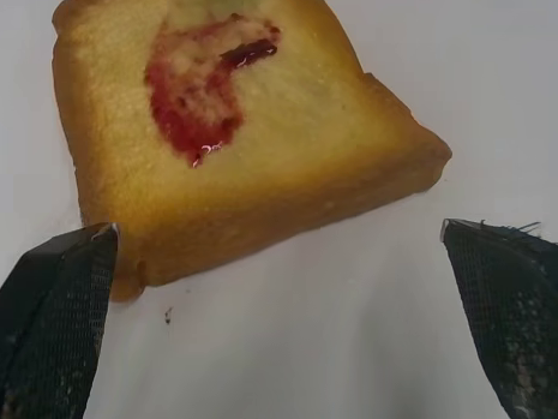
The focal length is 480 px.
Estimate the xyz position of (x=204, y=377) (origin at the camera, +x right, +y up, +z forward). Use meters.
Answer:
(-0.020, -0.045, 0.127)

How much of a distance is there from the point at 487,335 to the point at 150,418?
0.083m

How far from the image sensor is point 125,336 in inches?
5.18

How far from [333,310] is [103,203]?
73 mm

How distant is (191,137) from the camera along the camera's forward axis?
0.483 feet

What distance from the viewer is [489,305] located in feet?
0.290

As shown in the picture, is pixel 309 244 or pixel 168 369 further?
pixel 309 244

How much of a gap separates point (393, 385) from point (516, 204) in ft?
0.246

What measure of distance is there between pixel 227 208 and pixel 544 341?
8.5 cm

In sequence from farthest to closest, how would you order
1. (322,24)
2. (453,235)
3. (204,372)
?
(322,24) → (204,372) → (453,235)

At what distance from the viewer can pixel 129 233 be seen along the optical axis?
0.129m

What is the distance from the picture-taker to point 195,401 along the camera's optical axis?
12.3 cm

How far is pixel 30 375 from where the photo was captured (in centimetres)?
6.0

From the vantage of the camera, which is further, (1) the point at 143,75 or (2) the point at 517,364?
(1) the point at 143,75

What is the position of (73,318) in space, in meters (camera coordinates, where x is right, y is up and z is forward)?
(-0.033, -0.018, 0.075)

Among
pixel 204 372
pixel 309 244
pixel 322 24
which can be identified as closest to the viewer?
pixel 204 372

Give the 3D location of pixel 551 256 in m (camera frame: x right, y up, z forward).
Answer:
(0.043, -0.007, 0.078)

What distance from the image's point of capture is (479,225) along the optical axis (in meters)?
0.100

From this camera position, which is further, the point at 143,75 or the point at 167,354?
the point at 143,75

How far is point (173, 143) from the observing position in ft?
0.478

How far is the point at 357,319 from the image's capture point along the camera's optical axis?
136 millimetres

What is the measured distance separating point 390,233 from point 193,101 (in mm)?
77

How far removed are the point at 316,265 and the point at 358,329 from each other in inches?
0.89
